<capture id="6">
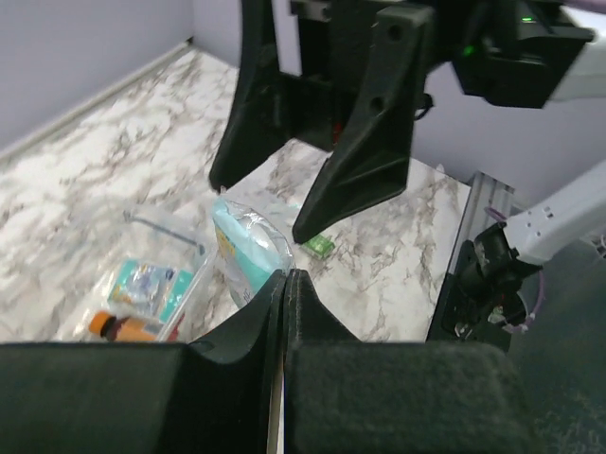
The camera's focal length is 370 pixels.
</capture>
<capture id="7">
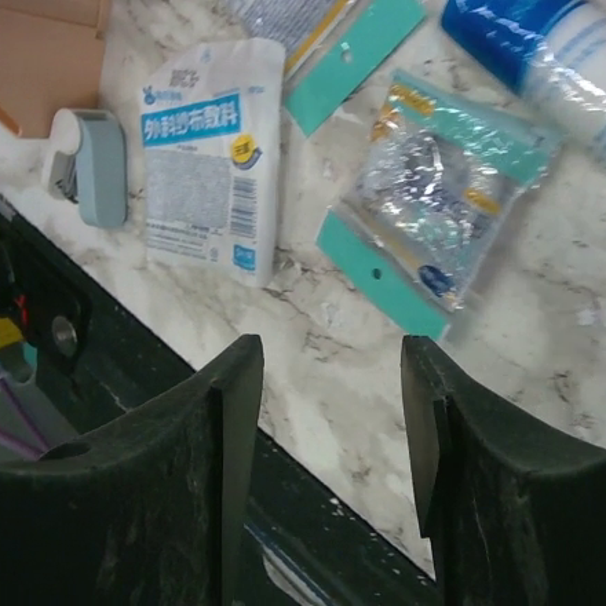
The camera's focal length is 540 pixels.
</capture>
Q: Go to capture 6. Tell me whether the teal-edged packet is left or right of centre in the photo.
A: Left
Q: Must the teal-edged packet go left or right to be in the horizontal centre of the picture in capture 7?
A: Left
